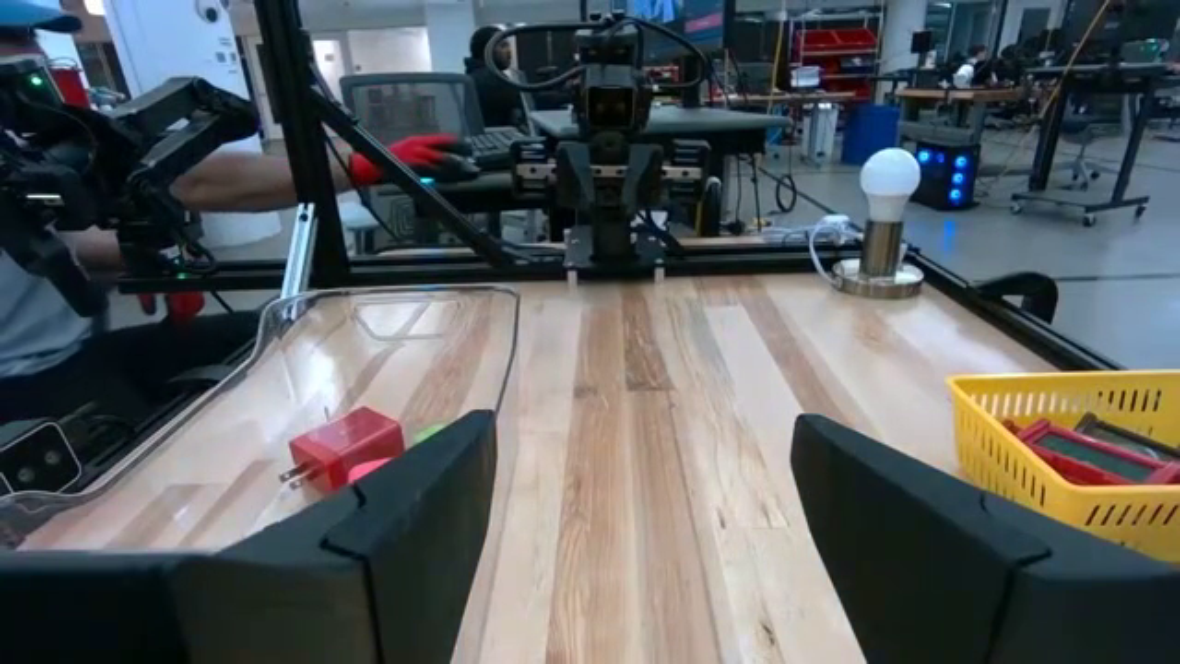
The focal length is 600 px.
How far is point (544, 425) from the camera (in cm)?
45.0
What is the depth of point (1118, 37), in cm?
423.7
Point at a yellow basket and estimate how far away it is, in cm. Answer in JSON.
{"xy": [1129, 515], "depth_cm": 28.1}
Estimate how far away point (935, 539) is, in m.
0.069
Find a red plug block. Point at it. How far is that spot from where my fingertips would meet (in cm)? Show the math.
Where the fingertips would meet: pixel (650, 437), depth ≈ 10.9 cm
Red plug block: pixel (358, 439), depth ≈ 38.2 cm
Ahead = object depth − fingertip depth = 38.2 − 10.9 = 27.3 cm
Right of the fingertips ≈ -16.1 cm
Down from the fingertips ≈ 4.9 cm
Straight-line distance = √(ahead² + right² + down²) = √(27.3² + (-16.1)² + 4.9²) = 32.1 cm
